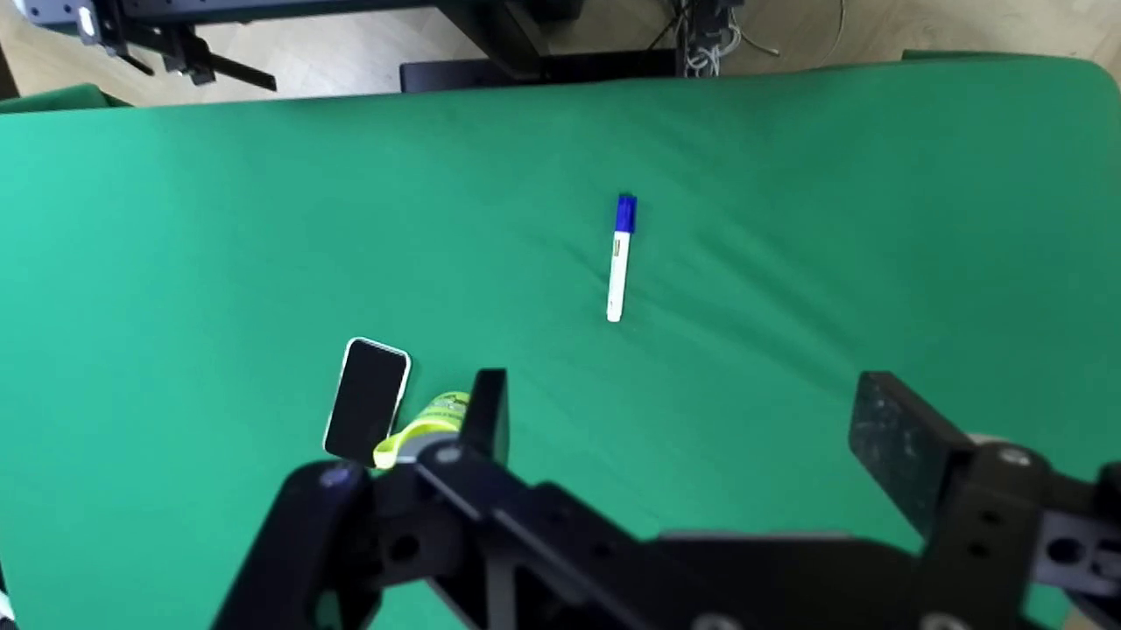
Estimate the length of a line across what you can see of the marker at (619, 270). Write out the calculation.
Real size ≈ 13.4 cm
Edge pixels: (613, 321), (628, 195)
Size in pixels = √((628 - 613)² + (321 - 195)²) = 127 px
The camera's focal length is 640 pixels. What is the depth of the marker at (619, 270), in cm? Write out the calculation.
Depth = focal length · real size / size in pixels = 640 · 13.4 / 127 = 67.5 cm
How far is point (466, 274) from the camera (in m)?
0.70
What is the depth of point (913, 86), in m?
0.62
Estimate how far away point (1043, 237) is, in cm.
64.1
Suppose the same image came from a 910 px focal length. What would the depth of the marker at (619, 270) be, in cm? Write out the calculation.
Depth = focal length · real size / size in pixels = 910 · 13.4 / 127 = 96.0 cm
